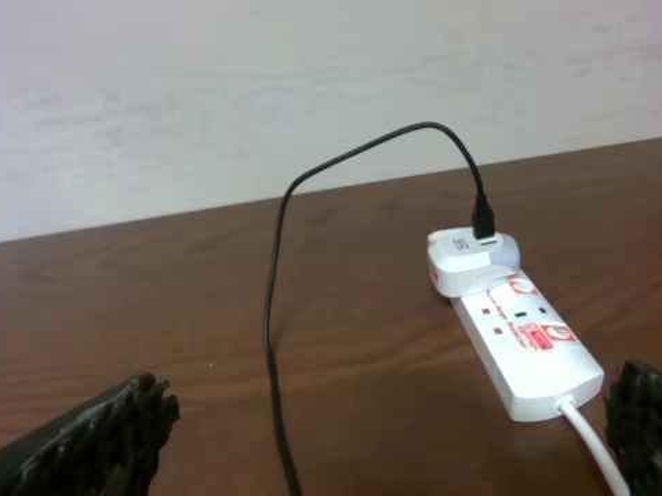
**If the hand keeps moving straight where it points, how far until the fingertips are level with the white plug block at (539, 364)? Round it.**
The forward offset of the white plug block at (539, 364) from the gripper's fingertips along the tool axis is 15 cm.

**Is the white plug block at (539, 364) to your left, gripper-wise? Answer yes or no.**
No

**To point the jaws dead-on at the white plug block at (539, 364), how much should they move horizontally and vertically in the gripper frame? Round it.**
To line the gripper up with the white plug block at (539, 364) in its own frame, it should move 10 cm right and 11 cm down.

